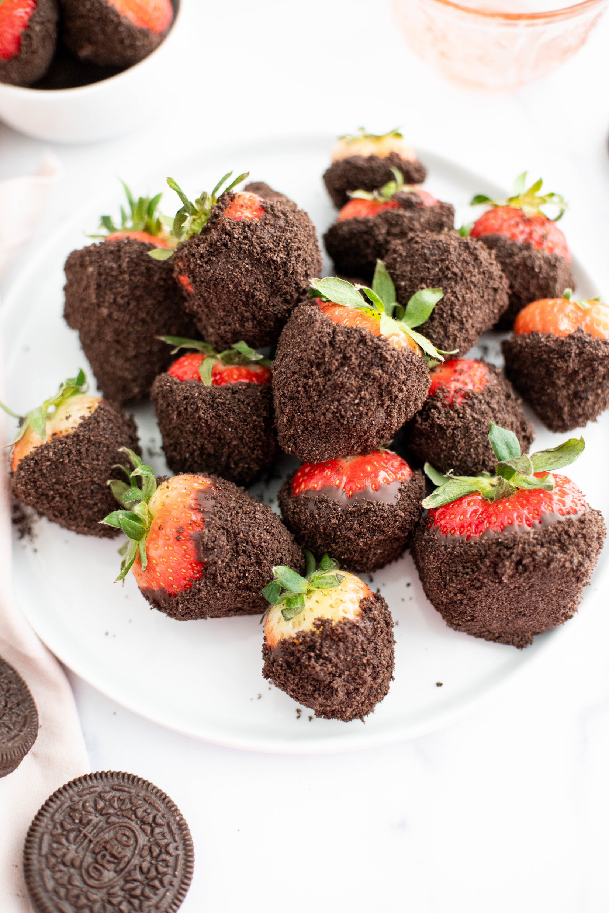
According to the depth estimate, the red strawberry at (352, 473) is 27.2 cm from the camera.
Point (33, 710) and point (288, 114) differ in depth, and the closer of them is point (33, 710).
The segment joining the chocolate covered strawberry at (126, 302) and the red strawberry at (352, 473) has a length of 8.9 cm.
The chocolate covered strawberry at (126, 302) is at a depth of 29.0 cm.
